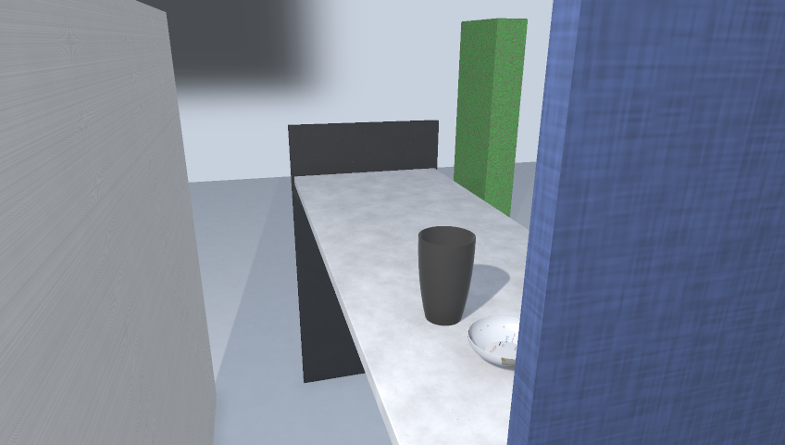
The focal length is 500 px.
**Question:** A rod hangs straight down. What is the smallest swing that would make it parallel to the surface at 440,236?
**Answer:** 1 degree

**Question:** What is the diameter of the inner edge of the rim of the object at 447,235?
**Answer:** 9.0 centimeters

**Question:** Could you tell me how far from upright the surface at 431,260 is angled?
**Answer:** 2 degrees

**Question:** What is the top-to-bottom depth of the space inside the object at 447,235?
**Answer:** 14.6 centimeters

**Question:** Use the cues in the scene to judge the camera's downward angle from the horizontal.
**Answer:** 20 degrees

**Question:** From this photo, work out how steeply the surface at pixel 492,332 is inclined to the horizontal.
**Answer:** 36 degrees

